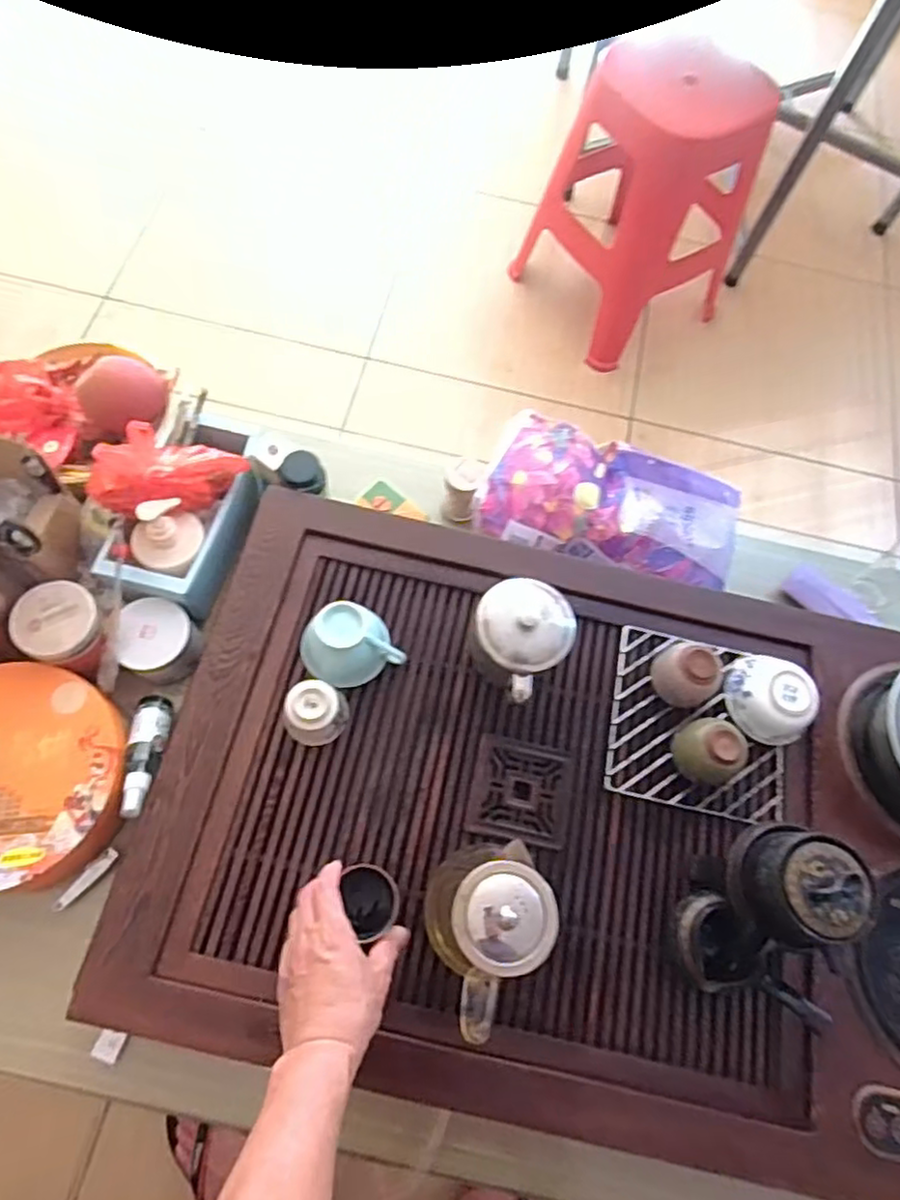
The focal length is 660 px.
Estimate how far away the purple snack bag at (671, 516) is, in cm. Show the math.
Endpoints: (604, 459), (741, 502)
True size ≈ 17.8 cm
Size in the image = √((741 − 604)² + (502 − 459)²) = 144 px
Depth = focal length × true size ÷ size in the image = 660 × 17.8 ÷ 144 = 81.6 cm
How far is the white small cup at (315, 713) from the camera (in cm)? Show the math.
Endpoints: (315, 679), (315, 747)
True size ≈ 6.9 cm
Size in the image = 747 − 679 = 68 px
Depth = focal length × true size ÷ size in the image = 660 × 6.9 ÷ 68 = 67.0 cm
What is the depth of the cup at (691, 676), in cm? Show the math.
Endpoints: (649, 676), (723, 676)
True size ≈ 7.9 cm
Size in the image = 723 − 649 = 74 px
Depth = focal length × true size ÷ size in the image = 660 × 7.9 ÷ 74 = 70.5 cm
